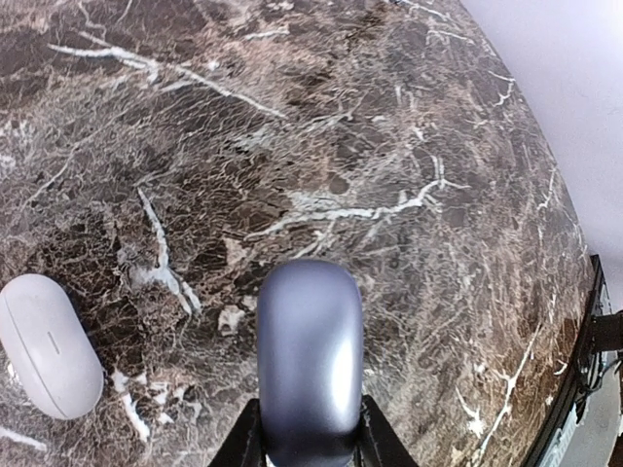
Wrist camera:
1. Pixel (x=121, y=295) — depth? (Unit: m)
Roughly 0.145 m from the viewpoint.
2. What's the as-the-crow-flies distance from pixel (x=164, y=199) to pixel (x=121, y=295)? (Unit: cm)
Around 5.4 cm, point to point.
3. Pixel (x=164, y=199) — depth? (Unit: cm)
16.5 cm.
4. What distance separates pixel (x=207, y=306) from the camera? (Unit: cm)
The depth is 16.4 cm.
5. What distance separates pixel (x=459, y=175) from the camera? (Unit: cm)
Pixel (x=459, y=175) sits about 29.4 cm away.
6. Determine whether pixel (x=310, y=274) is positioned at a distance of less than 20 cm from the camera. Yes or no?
yes
